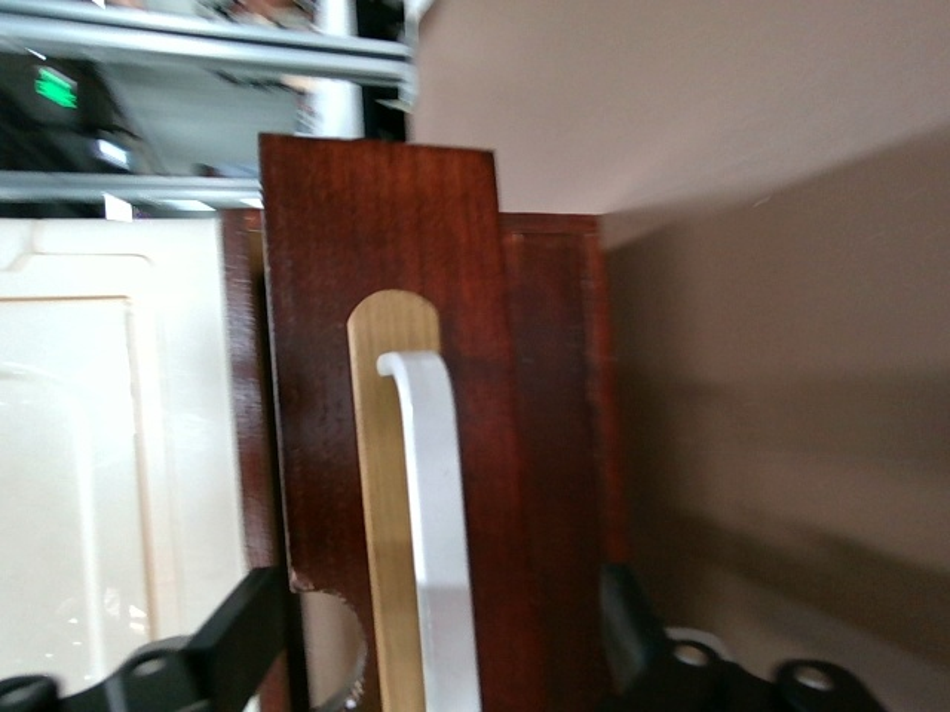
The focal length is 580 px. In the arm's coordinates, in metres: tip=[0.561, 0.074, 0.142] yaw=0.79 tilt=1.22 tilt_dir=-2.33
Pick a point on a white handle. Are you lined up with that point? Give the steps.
White handle: pixel (438, 536)
Going straight down, the gripper lands at: (806, 476)
Error right in the image ≈ 0.010 m, ignoring height (the point only appears left of the landing spot because of the viewpoint)
Error up in the image ≈ 0.008 m, ignoring height (the point only appears below the landing spot because of the viewpoint)
Image right, in the arm's axes = (cos(yaw), sin(yaw)) = (cos(0.79), sin(0.79)) = (0.704, 0.710)
Image up, in the arm's axes = (-sin(yaw), cos(yaw)) = (-0.710, 0.704)
Move = error right · image right + error up · image up = 0.010 · (0.704, 0.710) + 0.008 · (-0.710, 0.704) = (0.001, 0.013) m
Target = tip + move = (0.561, 0.074) + (0.001, 0.013) = (0.562, 0.087) m
Distance to move = √(0.001² + 0.013²) = 0.013 m
Lined up (within 0.02 m)? 0.013 < 0.02, so yes
